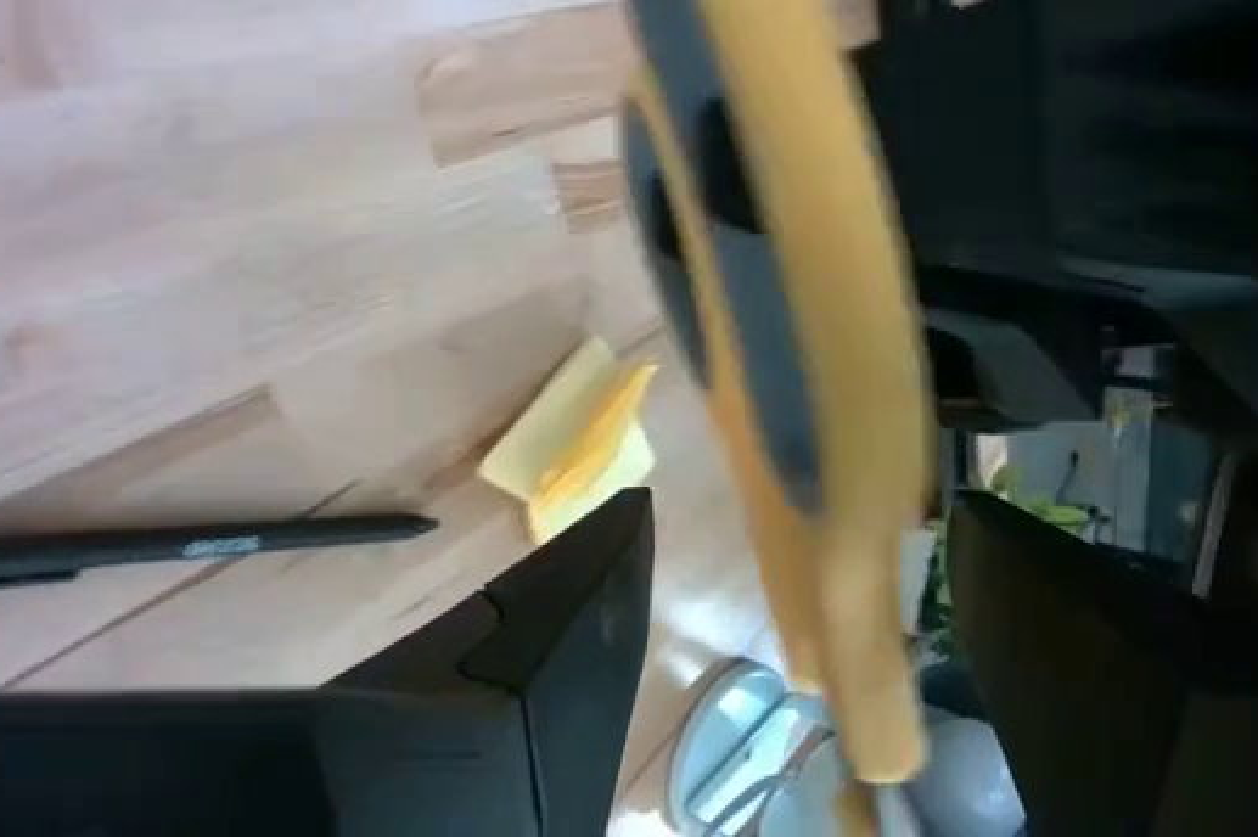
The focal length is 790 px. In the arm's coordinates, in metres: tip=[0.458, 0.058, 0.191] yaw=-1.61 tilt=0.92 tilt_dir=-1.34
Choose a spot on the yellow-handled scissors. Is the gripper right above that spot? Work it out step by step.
Yellow-handled scissors: at (731, 263)
Where the gripper would land: (240, 389)
Offset right in the image ≈ -0.025 m (as if seen from straight overhead; perspective puts the point's pixel right of the landing spot)
Offset up in the image ≈ 0.035 m
Image right, in the arm's axes = (cos(yaw), sin(yaw)) = (cos(-1.61), sin(-1.61)) = (-0.039, -0.999)
Image up, in the arm's axes = (-sin(yaw), cos(yaw)) = (0.999, -0.039)
Move = offset right × image right + offset up × image up = -0.025 × (-0.039, -0.999) + 0.035 × (0.999, -0.039) = (0.036, 0.024) m
Goal = tip + move = (0.458, 0.058) + (0.036, 0.024) = (0.494, 0.082) m
Distance to move = √(0.036² + 0.024²) = 0.043 m
Lined up (within 0.02 m)? 0.043 ≥ 0.02, so no
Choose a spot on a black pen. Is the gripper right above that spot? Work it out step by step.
Black pen: at (49, 555)
Where the gripper would land: (240, 389)
Offset right in the image ≈ -0.049 m
Offset up in the image ≈ -0.037 m
Image right, in the arm's axes = (cos(yaw), sin(yaw)) = (cos(-1.61), sin(-1.61)) = (-0.039, -0.999)
Image up, in the arm's axes = (-sin(yaw), cos(yaw)) = (0.999, -0.039)
Move = offset right × image right + offset up × image up = -0.049 × (-0.039, -0.999) + (-0.037) × (0.999, -0.039) = (-0.035, 0.050) m
Goal = tip + move = (0.458, 0.058) + (-0.035, 0.050) = (0.423, 0.108) m
Distance to move = √((-0.035)² + 0.050²) = 0.061 m
Lined up (within 0.02 m)? 0.061 ≥ 0.02, so no
